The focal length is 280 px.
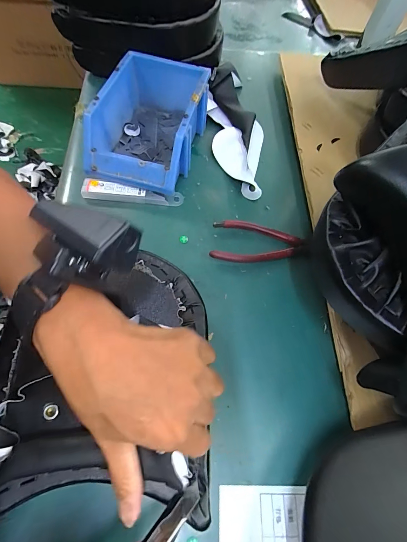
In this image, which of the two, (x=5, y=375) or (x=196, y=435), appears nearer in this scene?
(x=196, y=435)

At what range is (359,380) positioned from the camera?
0.223 metres

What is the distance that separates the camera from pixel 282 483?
0.249 meters

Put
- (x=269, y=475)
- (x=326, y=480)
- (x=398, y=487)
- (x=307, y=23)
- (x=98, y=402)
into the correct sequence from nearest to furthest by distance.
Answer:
(x=98, y=402), (x=398, y=487), (x=326, y=480), (x=269, y=475), (x=307, y=23)

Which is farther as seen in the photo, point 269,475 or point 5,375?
point 269,475

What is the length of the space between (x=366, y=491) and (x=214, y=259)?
245 mm

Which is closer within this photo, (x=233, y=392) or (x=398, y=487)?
(x=398, y=487)

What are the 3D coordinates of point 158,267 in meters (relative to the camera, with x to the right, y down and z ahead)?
(-0.044, -0.004, 0.276)

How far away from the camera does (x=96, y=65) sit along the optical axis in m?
0.458

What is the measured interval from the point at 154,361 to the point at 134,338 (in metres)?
0.019

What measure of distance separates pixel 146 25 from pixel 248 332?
0.434 metres

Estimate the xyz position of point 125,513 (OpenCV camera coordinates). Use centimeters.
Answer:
(-5.1, 15.7, 18.2)

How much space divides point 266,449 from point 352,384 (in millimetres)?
105

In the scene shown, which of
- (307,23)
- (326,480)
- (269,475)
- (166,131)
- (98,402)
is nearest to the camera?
(98,402)

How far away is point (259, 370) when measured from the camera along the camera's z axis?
11.38 inches

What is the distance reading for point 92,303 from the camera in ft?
0.612

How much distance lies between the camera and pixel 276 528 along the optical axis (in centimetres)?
23.6

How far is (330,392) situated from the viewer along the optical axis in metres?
0.278

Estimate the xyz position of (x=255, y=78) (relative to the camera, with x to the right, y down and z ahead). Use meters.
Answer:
(0.096, -0.351, 0.513)

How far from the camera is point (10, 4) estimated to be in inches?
46.44

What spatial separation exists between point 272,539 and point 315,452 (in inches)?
2.99

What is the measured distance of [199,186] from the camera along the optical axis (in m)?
0.390

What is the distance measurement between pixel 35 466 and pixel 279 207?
364 mm
